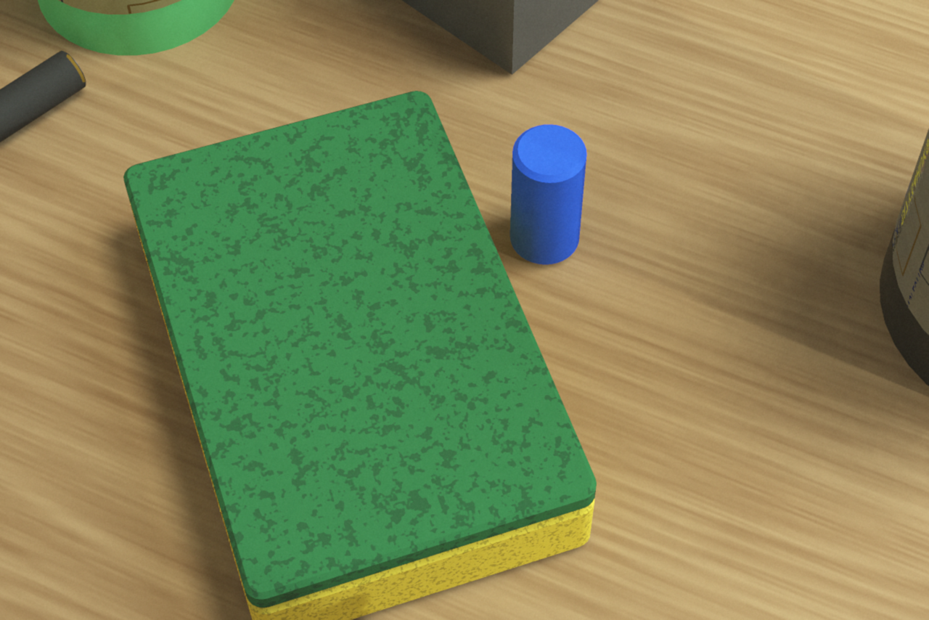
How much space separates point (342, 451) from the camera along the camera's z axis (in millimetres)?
343

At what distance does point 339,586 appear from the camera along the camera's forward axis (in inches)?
13.17

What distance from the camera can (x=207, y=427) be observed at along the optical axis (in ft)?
1.14

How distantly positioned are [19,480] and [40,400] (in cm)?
2.0

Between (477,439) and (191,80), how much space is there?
0.451ft

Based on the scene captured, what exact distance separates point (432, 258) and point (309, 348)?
0.111 feet

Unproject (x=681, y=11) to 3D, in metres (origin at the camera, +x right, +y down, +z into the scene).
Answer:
(0.055, -0.076, 0.440)

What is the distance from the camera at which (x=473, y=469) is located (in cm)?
34.0

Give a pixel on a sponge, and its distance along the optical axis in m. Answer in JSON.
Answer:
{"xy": [357, 364], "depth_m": 0.354}

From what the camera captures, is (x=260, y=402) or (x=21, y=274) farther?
(x=21, y=274)

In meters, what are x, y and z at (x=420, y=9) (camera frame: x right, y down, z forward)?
(-0.011, -0.076, 0.438)

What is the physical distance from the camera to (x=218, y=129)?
420mm

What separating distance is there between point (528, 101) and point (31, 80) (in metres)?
0.12

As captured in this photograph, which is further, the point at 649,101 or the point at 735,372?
the point at 649,101

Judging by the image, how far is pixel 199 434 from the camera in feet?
1.14

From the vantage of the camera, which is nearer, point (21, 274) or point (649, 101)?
point (21, 274)

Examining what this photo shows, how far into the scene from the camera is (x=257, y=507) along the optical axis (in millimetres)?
336

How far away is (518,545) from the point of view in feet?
1.13
